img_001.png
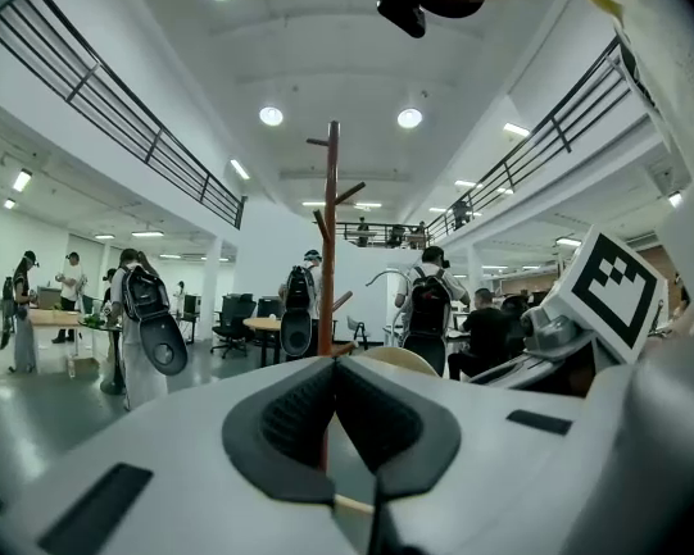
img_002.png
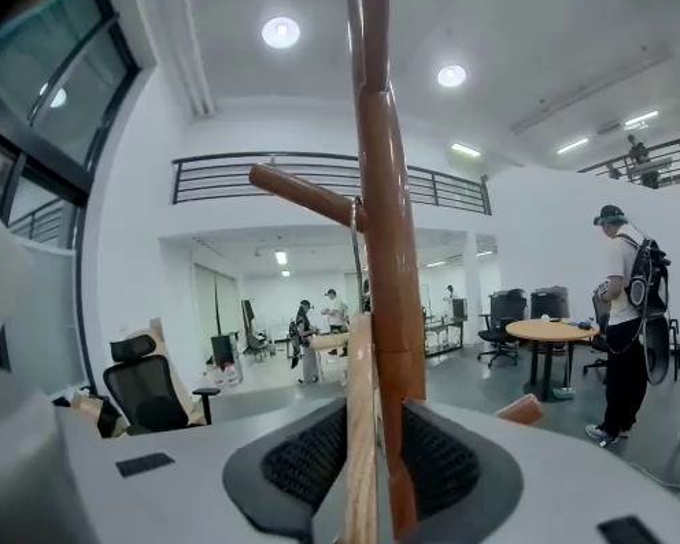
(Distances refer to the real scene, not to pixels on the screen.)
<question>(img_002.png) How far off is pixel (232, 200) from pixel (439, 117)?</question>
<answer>4.59 metres.</answer>
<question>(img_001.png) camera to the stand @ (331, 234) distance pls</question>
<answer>0.48 metres.</answer>
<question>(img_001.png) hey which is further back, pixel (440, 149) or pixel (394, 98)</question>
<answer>Pixel (440, 149).</answer>
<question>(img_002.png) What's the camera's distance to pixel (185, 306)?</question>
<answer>3.34 metres.</answer>
